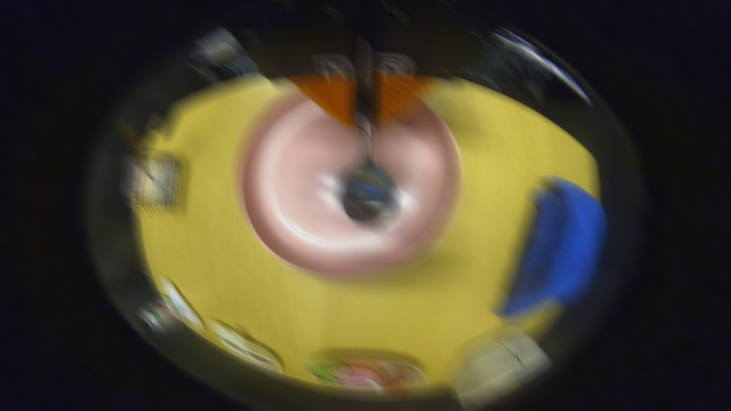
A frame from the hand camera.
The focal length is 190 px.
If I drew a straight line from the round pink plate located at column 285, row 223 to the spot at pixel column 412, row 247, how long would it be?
4.7 in

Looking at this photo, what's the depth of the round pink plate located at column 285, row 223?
6.7 in

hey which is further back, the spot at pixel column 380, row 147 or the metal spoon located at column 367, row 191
the spot at pixel column 380, row 147

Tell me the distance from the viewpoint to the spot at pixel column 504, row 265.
6.8 in

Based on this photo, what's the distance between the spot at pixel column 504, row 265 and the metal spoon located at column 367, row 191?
7.8 in

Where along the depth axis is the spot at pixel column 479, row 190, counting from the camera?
6.6 in

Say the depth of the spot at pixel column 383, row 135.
6.4 in

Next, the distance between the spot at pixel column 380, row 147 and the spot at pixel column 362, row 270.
4.9 in

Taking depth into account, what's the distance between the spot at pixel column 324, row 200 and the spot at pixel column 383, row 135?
3.5 in

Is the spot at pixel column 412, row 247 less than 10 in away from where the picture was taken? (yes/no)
yes

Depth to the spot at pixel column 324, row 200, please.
6.7 in

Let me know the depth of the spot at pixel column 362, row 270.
6.0 in

